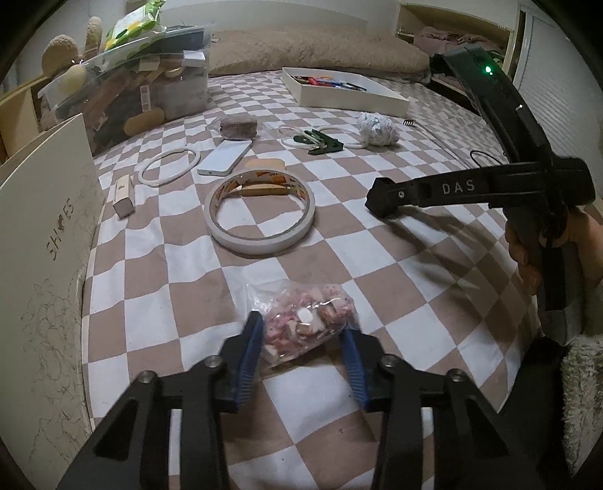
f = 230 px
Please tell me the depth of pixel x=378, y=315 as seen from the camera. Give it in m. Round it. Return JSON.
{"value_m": 0.14}
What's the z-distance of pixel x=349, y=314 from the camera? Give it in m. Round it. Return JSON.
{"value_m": 0.10}
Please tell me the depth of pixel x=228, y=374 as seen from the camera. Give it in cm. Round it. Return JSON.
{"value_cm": 7}
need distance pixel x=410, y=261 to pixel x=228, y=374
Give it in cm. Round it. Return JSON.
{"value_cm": 15}
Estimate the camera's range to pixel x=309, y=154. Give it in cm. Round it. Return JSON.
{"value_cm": 26}
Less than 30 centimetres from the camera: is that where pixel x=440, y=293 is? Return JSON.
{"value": true}
